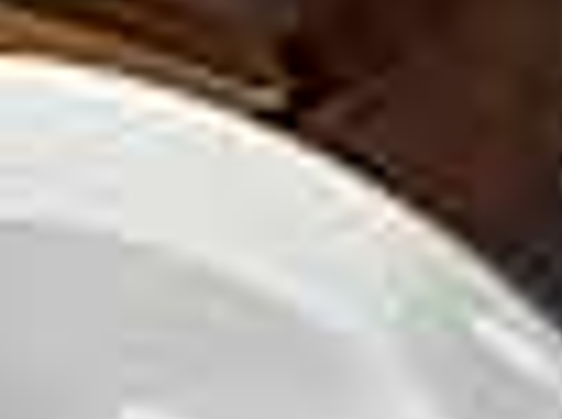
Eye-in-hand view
Estimate the camera's range to the surface at (38, 5). Roughly is fine.

I'd say 0.95 m.

How much farther from the camera is the surface at (457, 115) than the surface at (435, 303)? Roughly is fine.

0.94 m more distance.

Distance from the surface at (38, 5) to the surface at (247, 71)? Roughly is fine.

That's roughly 0.24 m.

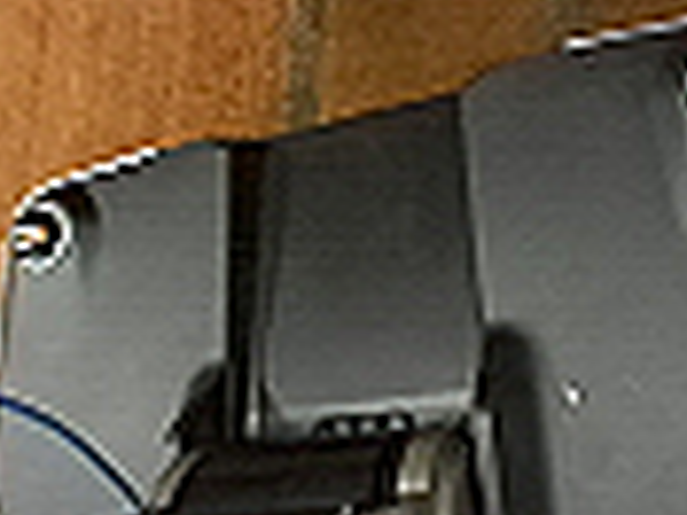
Estimate the camera's range to the surface at (160, 198). Roughly is fine.

I'd say 0.59 m.

How much farther from the camera is the surface at (19, 144) than the surface at (355, 511)? Roughly is fine.

0.73 m more distance.

Distance from the surface at (355, 511) to the surface at (612, 144)? Roughly is fine.

That's roughly 0.26 m.

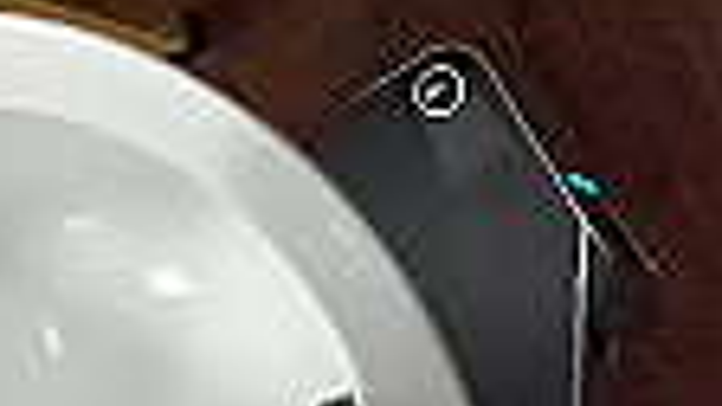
Estimate the camera's range to the surface at (93, 209). Roughly is fine.

I'd say 0.16 m.

Distance from the surface at (293, 293) to the surface at (125, 364)? Roughly is fine.

That's roughly 0.05 m.

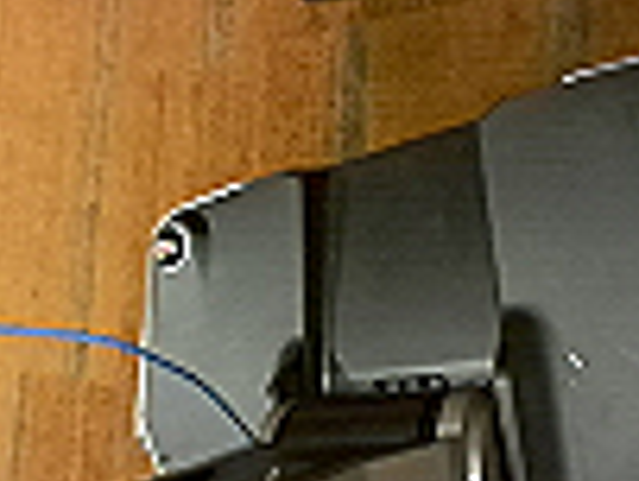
Estimate the camera's range to the surface at (528, 439). Roughly is fine.

I'd say 0.39 m.

Distance from the surface at (117, 306) to the surface at (47, 180)? Roughly is fine.

That's roughly 0.39 m.

